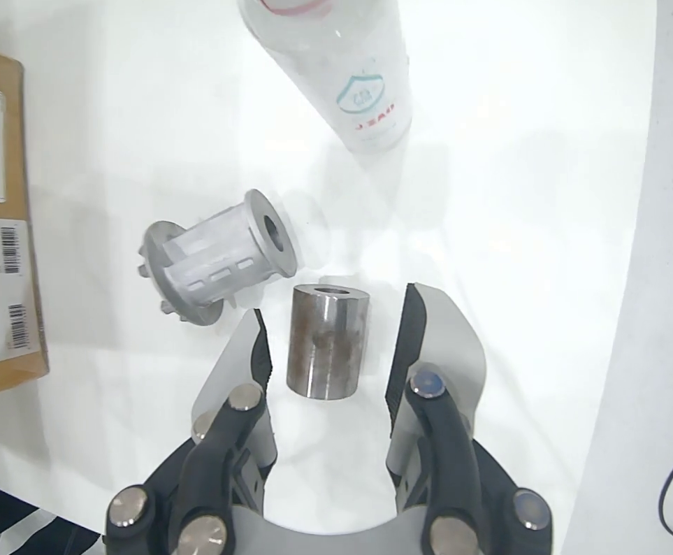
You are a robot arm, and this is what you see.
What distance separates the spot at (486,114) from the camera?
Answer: 160 mm
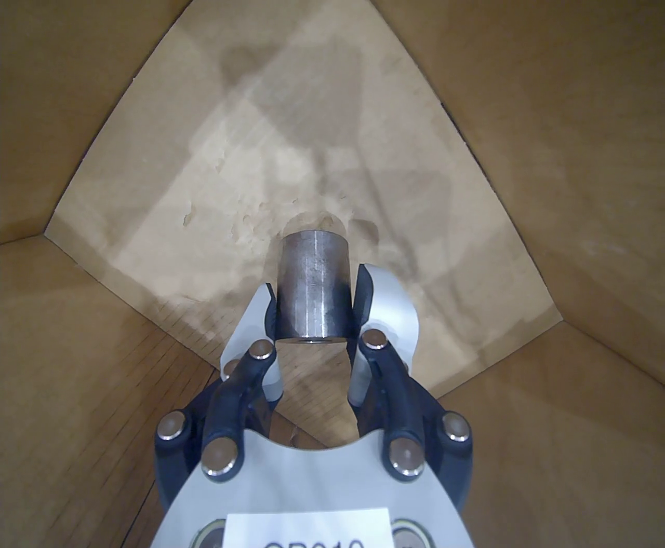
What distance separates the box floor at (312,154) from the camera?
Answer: 139 mm
